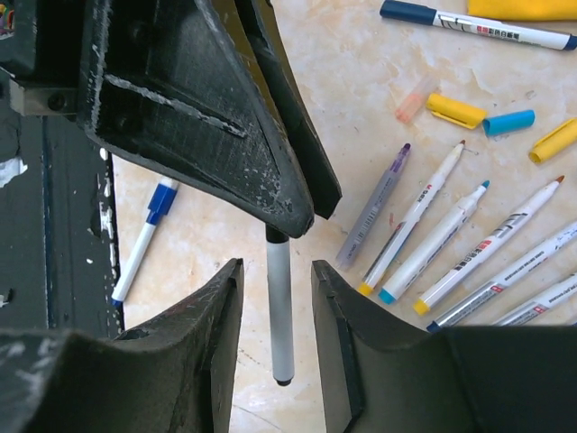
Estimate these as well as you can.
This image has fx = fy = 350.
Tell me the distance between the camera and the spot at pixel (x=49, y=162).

Around 32.0 centimetres.

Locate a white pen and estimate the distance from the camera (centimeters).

(x=279, y=307), 14.3 centimetres

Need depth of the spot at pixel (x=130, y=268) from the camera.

Around 28.3 centimetres.

